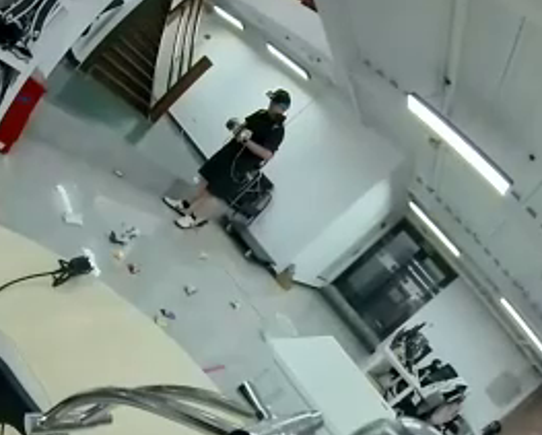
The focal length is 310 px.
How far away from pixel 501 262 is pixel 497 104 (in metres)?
2.870

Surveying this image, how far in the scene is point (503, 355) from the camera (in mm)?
3732

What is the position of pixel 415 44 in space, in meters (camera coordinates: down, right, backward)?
(-1.670, 1.196, -2.659)

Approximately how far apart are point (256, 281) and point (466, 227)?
10.915 ft

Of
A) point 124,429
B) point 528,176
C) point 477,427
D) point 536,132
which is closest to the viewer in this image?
point 124,429

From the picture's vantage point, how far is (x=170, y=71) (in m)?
5.385

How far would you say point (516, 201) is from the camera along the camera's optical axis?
2640mm

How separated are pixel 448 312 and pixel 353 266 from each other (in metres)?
1.785

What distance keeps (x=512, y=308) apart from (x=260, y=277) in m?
3.775

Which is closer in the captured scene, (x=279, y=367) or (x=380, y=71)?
(x=279, y=367)

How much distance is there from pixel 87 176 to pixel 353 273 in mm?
3947

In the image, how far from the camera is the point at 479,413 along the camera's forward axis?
11.798 feet

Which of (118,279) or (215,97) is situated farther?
(215,97)

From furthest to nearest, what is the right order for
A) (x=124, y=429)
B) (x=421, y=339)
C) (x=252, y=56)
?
1. (x=252, y=56)
2. (x=421, y=339)
3. (x=124, y=429)

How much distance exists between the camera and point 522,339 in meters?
3.646

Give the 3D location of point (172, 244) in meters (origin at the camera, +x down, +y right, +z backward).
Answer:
(0.225, -0.931, -3.028)

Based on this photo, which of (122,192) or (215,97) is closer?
(122,192)

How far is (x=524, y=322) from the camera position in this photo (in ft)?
11.165

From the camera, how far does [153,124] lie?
5.521 metres

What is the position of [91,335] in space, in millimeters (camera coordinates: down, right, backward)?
(189, -336, -533)

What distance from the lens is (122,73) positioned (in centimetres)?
492.1

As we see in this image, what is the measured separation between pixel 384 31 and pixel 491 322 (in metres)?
4.417

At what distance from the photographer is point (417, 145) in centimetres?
394.5
